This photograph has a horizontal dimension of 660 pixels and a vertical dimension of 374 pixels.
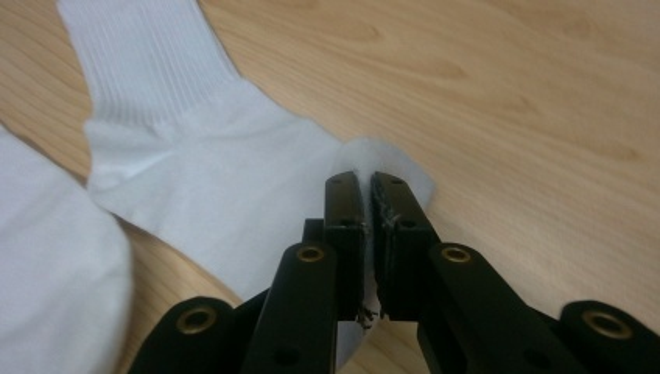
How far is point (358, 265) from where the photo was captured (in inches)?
3.11

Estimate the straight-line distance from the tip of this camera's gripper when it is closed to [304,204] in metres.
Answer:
0.037

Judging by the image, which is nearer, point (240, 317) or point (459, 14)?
point (240, 317)

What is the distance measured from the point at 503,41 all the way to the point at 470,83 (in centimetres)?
3.4

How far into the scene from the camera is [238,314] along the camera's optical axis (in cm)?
6.3

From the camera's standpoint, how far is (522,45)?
17.5 cm

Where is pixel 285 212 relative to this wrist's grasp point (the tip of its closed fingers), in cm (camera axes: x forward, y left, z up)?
(3.1, 2.7, -0.2)

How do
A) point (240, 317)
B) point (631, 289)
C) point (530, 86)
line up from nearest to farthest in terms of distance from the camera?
point (240, 317) < point (631, 289) < point (530, 86)

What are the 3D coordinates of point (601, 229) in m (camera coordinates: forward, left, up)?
(0.140, -0.114, -0.018)

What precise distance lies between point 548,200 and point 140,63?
21.3 cm

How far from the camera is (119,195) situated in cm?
15.5

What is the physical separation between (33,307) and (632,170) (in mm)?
262

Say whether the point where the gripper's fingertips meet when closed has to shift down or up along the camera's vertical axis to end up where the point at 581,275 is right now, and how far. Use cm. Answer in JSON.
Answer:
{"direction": "down", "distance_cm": 2.7}

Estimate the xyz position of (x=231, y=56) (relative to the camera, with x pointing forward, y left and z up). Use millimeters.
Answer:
(181, 52, 70)

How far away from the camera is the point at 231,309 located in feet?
0.202

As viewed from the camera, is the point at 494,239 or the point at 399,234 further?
the point at 494,239

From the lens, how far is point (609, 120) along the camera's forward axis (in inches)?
6.21

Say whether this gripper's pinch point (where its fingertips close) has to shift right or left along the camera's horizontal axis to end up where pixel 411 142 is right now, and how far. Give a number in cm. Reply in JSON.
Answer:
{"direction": "right", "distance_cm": 3.0}

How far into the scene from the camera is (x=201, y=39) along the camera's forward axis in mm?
186

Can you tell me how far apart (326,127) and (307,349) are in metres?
0.125

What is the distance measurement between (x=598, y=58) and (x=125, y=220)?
243 millimetres

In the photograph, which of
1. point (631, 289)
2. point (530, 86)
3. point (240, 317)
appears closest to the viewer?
point (240, 317)

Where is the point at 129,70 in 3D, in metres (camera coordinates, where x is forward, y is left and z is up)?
(0.181, 0.107, 0.063)

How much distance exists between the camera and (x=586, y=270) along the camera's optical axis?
135 mm

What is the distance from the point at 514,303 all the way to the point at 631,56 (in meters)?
0.186

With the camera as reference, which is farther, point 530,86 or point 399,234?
point 530,86

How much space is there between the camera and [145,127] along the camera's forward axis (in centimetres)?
16.8
